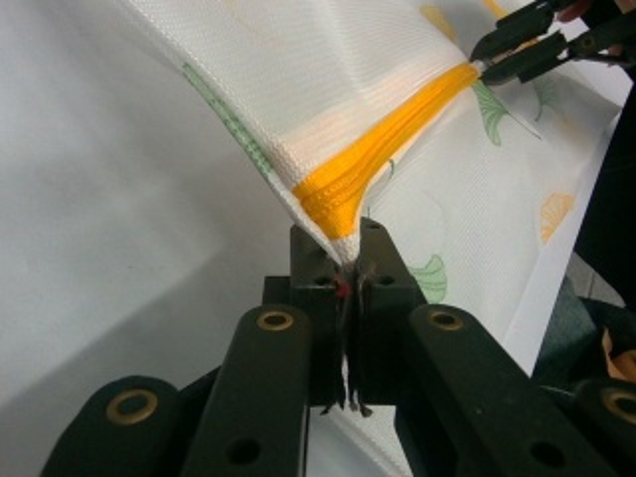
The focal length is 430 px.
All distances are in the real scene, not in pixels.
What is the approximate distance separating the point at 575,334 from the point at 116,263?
324 mm

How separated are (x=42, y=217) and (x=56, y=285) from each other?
0.056 ft

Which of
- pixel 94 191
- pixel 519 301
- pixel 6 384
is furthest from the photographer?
pixel 519 301

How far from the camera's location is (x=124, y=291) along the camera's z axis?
103 mm

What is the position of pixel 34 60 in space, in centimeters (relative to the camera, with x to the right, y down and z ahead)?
(-7.8, -4.9, 11.3)

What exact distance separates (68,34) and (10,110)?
0.113 feet

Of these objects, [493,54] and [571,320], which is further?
[571,320]

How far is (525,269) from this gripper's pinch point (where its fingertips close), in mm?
129

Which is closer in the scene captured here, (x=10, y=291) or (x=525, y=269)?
(x=10, y=291)

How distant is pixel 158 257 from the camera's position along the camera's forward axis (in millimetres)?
111

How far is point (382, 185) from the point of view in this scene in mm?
173

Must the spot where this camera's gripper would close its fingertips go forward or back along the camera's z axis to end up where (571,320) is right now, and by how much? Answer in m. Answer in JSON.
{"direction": "forward", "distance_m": 0.209}

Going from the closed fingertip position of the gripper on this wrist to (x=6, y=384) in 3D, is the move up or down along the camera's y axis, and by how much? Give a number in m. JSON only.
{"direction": "down", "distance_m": 0.022}

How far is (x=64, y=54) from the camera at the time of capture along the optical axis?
0.12 metres

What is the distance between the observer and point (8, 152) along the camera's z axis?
0.10 metres

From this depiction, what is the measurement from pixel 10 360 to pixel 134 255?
0.116 ft

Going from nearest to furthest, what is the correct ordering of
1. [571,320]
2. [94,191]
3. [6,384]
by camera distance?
[6,384], [94,191], [571,320]

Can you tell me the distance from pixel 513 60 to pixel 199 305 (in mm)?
209

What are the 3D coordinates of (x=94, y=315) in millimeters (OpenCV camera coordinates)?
(-52, 18, 97)

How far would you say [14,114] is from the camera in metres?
0.10

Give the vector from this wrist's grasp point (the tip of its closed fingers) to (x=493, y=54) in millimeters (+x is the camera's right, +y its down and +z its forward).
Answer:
(95, -110, 132)

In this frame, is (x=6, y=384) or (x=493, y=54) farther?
(x=493, y=54)

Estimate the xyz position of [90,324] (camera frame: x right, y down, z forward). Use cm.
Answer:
(-5.2, 2.0, 9.6)

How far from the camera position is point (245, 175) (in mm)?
138

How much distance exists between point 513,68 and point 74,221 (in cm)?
22.3

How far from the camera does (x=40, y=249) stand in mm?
96

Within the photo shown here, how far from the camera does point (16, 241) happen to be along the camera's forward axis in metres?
0.09
